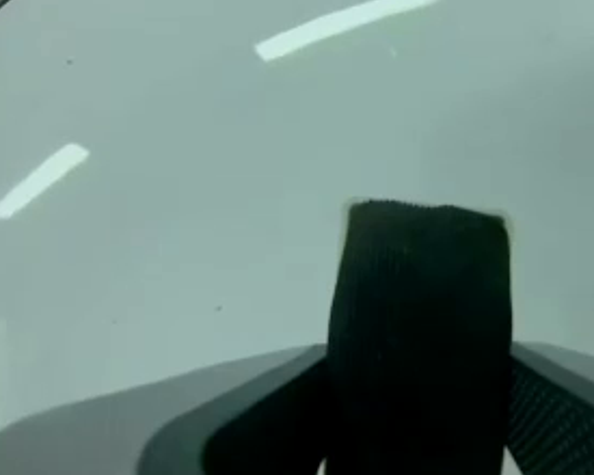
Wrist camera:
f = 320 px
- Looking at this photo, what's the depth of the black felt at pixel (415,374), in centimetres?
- Roughly 8.7 cm
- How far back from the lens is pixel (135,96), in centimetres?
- Roughly 26.7 cm
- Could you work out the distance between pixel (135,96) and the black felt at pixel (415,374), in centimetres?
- Roughly 29.2 cm
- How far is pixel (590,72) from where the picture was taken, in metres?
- Roughly 0.146 m
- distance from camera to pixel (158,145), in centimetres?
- Roughly 25.3 cm
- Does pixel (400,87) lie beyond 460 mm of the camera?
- No
